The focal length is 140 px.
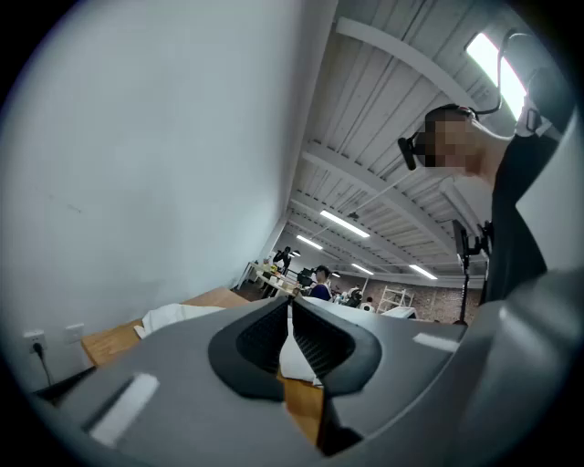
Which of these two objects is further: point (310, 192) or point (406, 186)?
point (310, 192)

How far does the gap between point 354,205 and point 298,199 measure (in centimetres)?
144.8

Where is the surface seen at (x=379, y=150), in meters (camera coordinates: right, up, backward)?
(1.253, 1.147, -1.591)

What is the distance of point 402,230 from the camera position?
288.0 cm

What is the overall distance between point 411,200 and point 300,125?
2.230m

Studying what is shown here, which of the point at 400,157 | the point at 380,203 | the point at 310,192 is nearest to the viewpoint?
the point at 400,157

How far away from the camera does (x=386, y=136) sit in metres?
1.345

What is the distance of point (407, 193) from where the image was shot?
6.338 ft

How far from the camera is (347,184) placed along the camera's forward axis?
2.580m

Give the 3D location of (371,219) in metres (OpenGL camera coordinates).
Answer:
(2.071, 0.321, -3.212)

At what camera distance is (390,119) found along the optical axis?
44.34 inches

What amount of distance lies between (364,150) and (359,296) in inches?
82.33

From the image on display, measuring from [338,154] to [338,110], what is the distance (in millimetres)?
705

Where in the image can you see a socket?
(35,339)

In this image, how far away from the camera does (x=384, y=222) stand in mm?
3030

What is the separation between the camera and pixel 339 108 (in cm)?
133.0

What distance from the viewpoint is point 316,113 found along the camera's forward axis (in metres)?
1.526

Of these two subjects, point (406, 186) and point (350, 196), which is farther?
point (350, 196)
